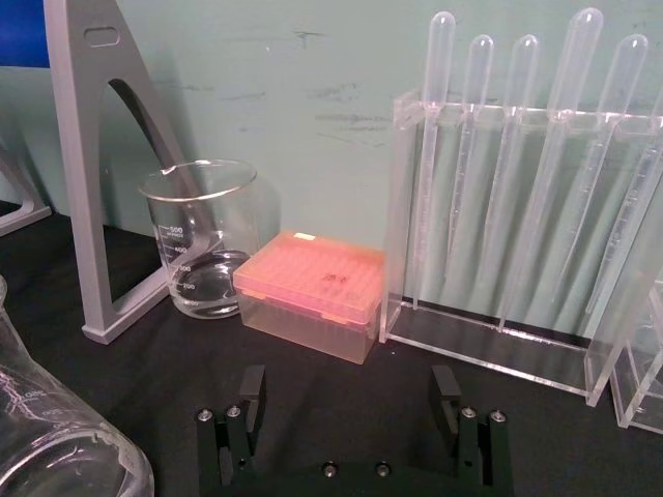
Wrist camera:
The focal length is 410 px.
Operator: what depth is point (575, 446) at
Robot: Estimated at 9.8 in.
Operator: Guess how far point (358, 324) is from the lens.
Robot: Estimated at 11.4 in.
Operator: I'd like to know the distance between point (259, 352) and point (575, 446).
Robot: It comes to 8.8 in.
Operator: From the camera, how far is point (145, 195)?
Robot: It's 12.0 in away.
Operator: distance from point (25, 34) to point (59, 62)?
Robot: That's roughly 2.0 in.
